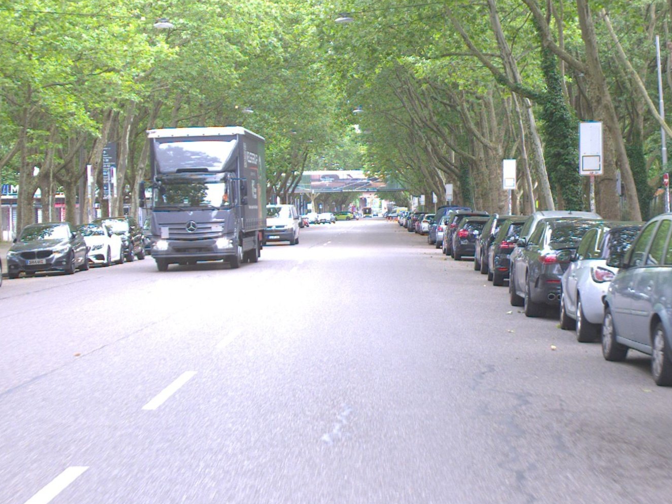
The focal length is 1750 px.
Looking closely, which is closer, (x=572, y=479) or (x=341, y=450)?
(x=572, y=479)

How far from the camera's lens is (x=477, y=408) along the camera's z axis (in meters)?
13.5

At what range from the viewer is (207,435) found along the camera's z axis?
11.7 meters

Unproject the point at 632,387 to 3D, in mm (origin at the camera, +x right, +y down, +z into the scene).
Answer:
(2676, 1212, 15752)

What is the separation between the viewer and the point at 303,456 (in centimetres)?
1088

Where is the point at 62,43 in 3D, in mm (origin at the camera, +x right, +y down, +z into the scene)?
(-9017, -6845, 57662)

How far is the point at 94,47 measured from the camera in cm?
5543

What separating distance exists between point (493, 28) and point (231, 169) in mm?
18320

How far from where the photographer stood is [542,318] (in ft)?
84.6

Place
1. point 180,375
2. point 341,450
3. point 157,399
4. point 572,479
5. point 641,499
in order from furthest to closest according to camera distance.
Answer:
point 180,375
point 157,399
point 341,450
point 572,479
point 641,499

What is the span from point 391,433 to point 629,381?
5.06 meters

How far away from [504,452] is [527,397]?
3566mm

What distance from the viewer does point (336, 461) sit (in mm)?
10615

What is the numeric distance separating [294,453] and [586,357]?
863cm

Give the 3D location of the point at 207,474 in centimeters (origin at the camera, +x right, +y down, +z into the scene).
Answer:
(-73, 126, 1000)

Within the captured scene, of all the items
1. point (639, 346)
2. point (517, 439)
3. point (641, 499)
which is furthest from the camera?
point (639, 346)

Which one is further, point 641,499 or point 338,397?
point 338,397

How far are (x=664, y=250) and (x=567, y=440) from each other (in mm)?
5346

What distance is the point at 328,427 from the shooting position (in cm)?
1220

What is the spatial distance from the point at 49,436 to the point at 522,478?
3.48 metres

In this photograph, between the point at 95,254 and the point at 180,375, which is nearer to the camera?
the point at 180,375

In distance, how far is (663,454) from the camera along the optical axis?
1133 centimetres

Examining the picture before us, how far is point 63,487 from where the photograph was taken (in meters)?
9.70
